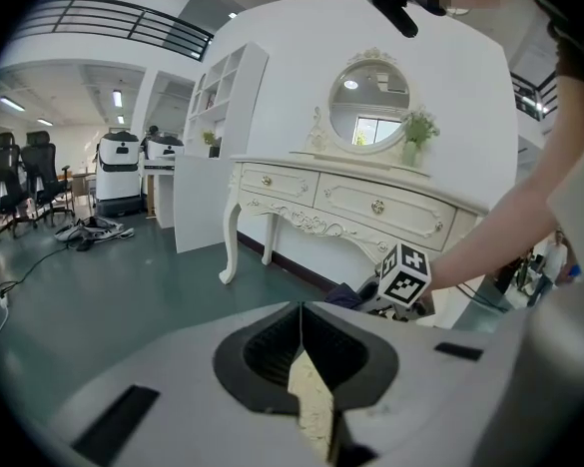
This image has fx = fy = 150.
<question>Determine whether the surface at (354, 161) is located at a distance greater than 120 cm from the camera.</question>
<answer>no</answer>
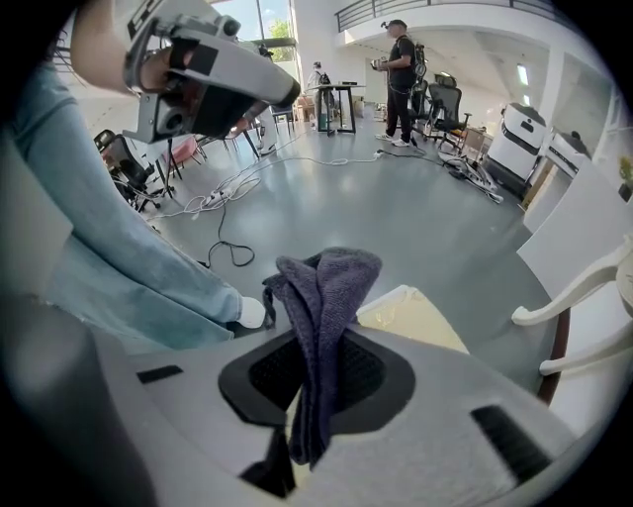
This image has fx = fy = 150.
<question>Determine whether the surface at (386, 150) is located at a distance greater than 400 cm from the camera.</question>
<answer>no</answer>
